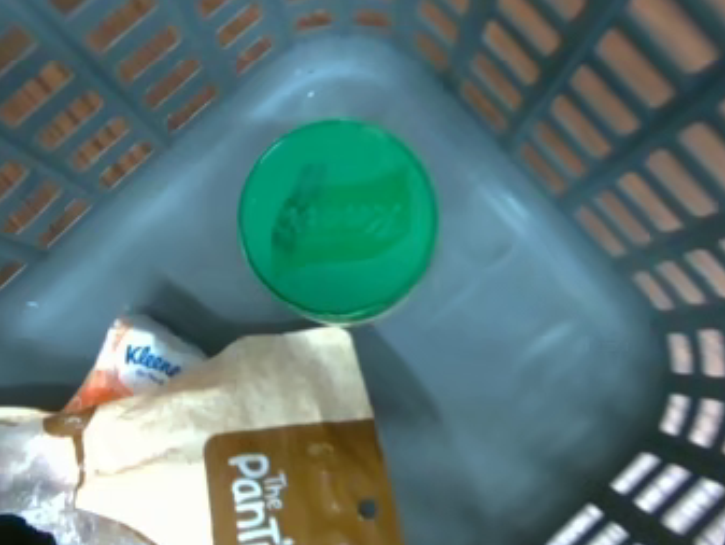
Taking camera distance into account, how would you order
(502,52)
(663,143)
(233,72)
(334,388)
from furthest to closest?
(233,72), (334,388), (502,52), (663,143)

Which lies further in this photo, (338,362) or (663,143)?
(338,362)

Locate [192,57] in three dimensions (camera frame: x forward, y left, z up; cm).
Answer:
(26.9, 6.4, 8.1)

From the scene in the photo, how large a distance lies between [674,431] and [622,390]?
3.2cm

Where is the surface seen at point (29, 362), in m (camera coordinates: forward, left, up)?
(0.313, 0.149, -0.041)

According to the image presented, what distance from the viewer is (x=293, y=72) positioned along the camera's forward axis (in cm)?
31.6

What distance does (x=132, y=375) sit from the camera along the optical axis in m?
0.278

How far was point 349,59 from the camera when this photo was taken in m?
0.317

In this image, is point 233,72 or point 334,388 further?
point 233,72

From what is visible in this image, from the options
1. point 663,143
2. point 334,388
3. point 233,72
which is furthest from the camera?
point 233,72

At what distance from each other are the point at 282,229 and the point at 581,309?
147 mm

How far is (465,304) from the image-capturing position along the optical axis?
309 mm

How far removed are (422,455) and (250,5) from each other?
19.6 cm

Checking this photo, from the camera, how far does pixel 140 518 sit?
0.797ft

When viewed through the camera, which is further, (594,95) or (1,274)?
(1,274)

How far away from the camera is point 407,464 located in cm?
30.2

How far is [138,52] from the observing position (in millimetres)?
245

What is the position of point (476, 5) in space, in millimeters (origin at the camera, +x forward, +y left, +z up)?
(244, -39, 91)

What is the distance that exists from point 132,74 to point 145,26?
0.066 ft

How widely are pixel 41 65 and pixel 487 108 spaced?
165mm

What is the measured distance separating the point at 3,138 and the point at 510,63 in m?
0.173

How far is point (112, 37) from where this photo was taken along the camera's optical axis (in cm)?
23.0

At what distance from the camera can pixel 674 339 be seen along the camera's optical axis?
0.277 metres
